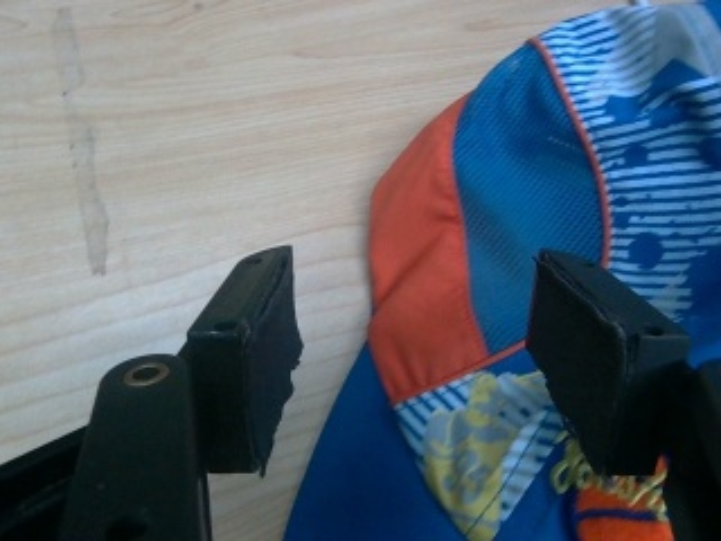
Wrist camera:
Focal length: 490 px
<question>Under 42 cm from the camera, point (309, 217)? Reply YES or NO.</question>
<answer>YES</answer>
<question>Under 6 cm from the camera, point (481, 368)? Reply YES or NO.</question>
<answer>NO</answer>
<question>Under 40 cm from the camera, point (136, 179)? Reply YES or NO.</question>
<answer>YES</answer>
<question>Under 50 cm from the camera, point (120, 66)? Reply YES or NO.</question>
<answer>YES</answer>
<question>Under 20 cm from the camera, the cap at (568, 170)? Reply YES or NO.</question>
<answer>YES</answer>
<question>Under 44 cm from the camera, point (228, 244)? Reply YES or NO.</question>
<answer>YES</answer>
